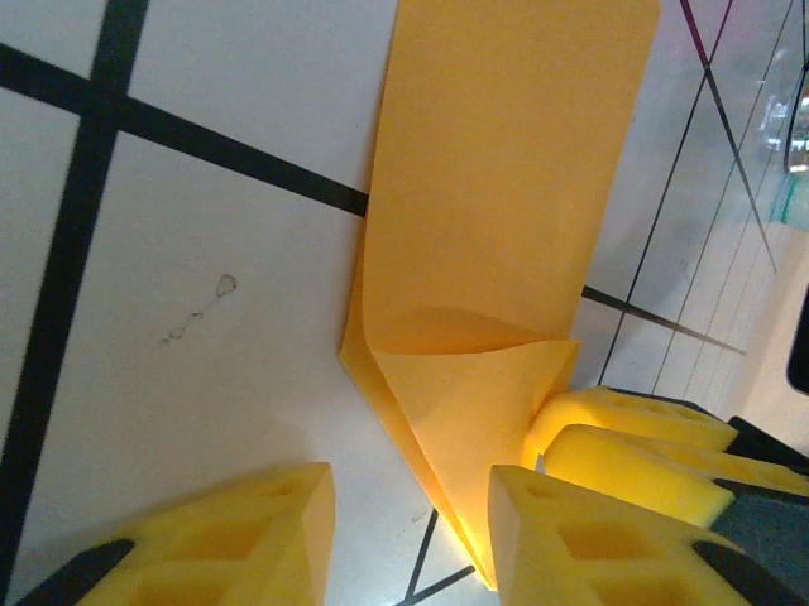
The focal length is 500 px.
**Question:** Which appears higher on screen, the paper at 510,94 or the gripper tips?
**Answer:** the paper at 510,94

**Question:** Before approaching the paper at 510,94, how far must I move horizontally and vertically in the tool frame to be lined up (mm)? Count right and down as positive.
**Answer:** +22, -65

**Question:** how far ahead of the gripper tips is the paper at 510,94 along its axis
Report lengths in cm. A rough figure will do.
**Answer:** 5

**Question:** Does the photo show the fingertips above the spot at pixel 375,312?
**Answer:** no

